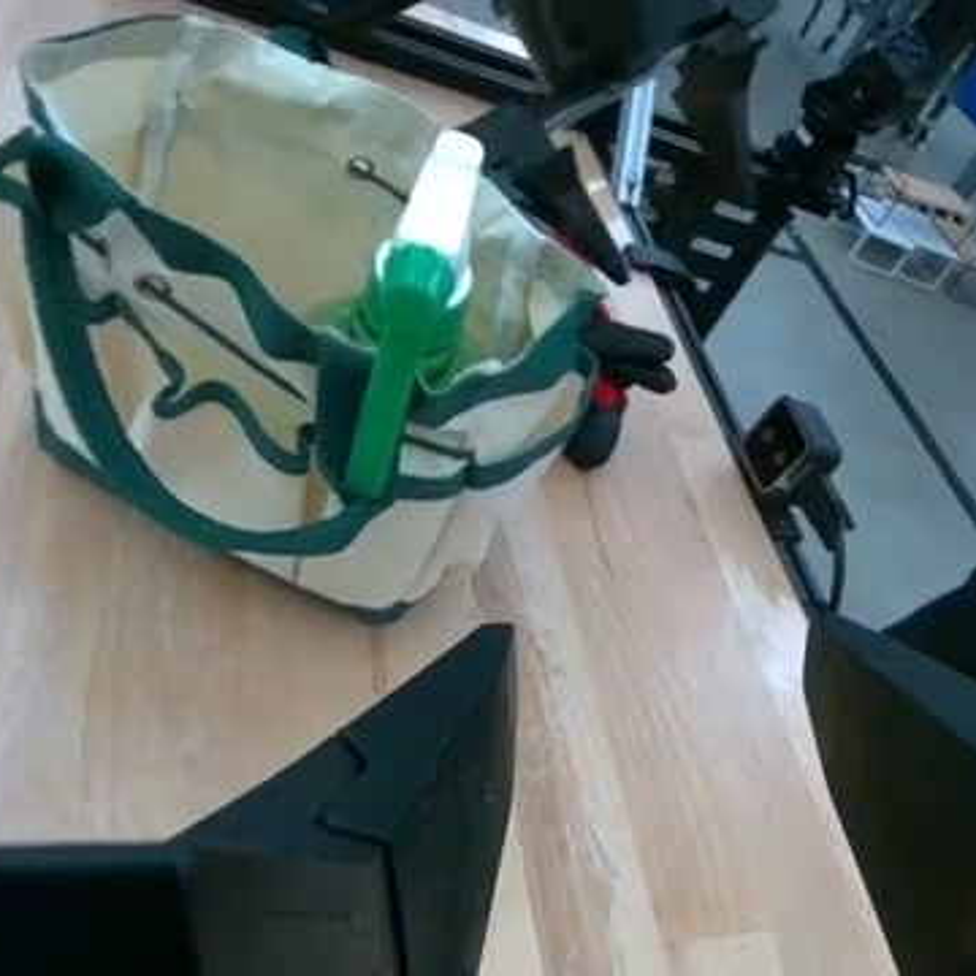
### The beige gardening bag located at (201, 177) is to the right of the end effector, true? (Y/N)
N

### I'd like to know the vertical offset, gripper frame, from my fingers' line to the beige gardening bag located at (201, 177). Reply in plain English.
Offset is 5.6 centimetres up.

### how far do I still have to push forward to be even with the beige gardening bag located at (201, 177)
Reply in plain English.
Roughly 26.5 centimetres.

